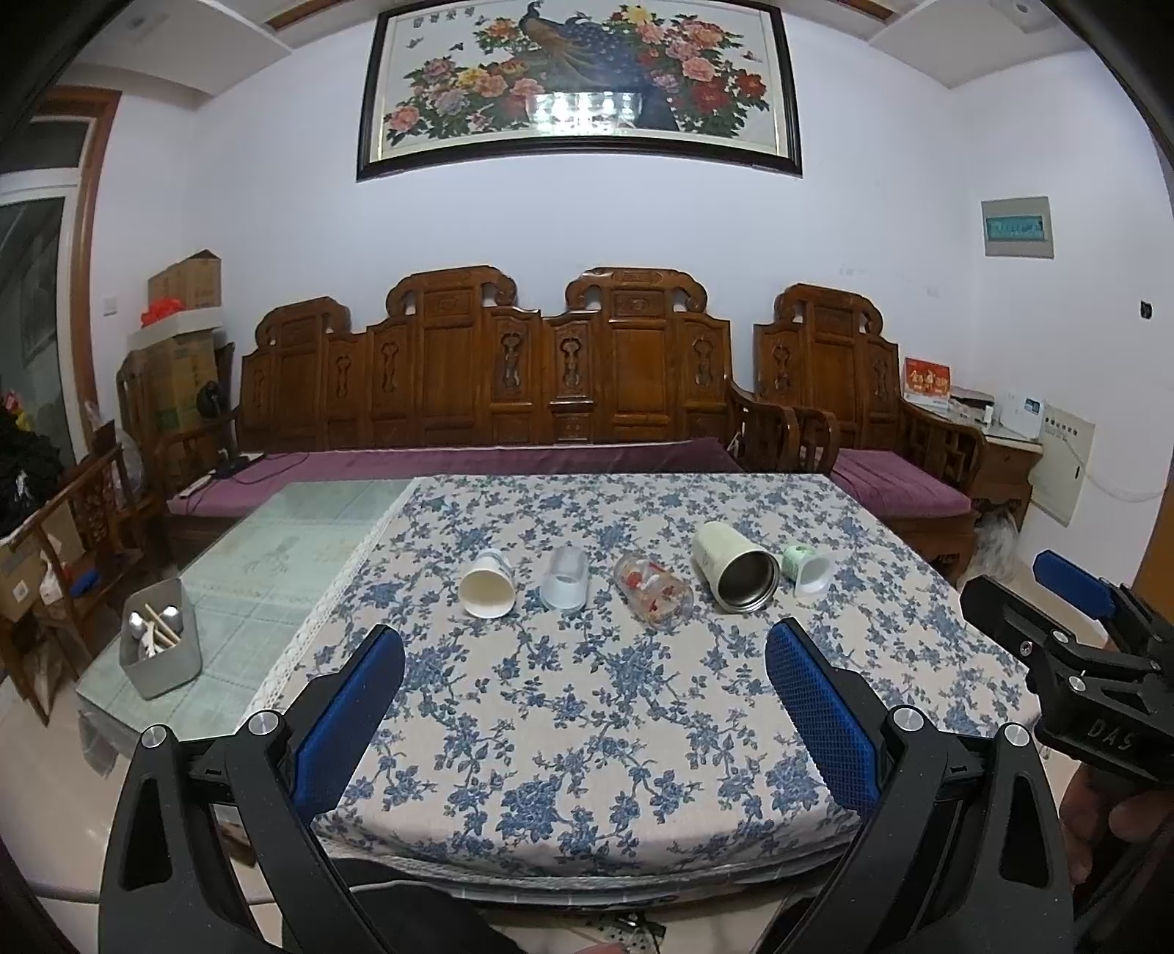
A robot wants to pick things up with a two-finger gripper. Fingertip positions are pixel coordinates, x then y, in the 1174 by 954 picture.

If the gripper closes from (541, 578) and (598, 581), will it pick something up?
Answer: Yes

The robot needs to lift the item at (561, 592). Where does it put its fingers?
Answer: [[538, 579], [600, 586]]

